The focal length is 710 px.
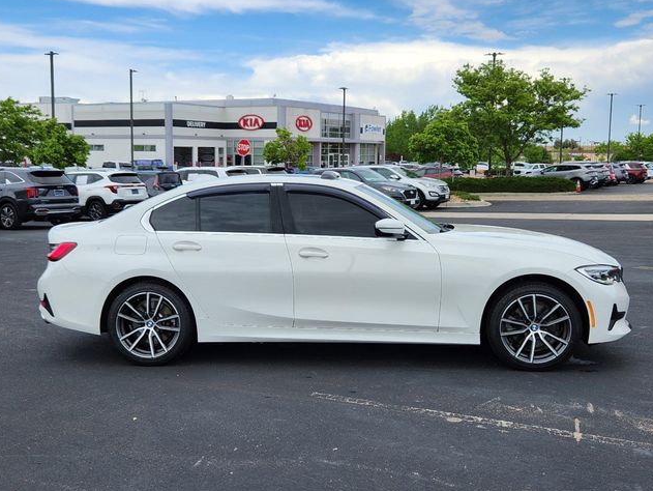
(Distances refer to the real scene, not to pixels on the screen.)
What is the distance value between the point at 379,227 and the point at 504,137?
1456 inches

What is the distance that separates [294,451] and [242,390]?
49.3 inches

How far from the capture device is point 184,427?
4.63 meters

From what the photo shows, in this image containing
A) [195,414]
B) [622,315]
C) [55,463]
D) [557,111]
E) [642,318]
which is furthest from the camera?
[557,111]

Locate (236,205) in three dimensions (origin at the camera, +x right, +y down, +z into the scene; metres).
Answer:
(-0.77, -0.34, 6.08)

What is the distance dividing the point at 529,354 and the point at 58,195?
1632 cm

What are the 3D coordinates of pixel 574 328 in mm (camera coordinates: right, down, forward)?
(1978, 664, 5633)

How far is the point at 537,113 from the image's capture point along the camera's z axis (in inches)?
1597

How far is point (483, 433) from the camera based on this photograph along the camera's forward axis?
4475mm

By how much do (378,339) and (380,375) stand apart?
11.5 inches

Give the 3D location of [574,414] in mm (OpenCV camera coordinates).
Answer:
(1686, 1149, 4801)

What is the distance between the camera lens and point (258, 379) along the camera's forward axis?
5.65 metres

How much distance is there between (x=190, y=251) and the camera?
5.92 m

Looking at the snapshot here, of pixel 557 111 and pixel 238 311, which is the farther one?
pixel 557 111

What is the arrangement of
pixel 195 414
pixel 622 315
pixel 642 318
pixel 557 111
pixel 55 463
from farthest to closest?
pixel 557 111 → pixel 642 318 → pixel 622 315 → pixel 195 414 → pixel 55 463

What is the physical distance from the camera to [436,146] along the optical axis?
37.0 m

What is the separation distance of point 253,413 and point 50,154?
4036 centimetres

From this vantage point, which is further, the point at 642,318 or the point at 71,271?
the point at 642,318

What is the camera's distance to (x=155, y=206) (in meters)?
6.14

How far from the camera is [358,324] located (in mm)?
5770

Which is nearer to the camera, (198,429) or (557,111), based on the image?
(198,429)

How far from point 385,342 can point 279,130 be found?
55.5 meters

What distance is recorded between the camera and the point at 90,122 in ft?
245
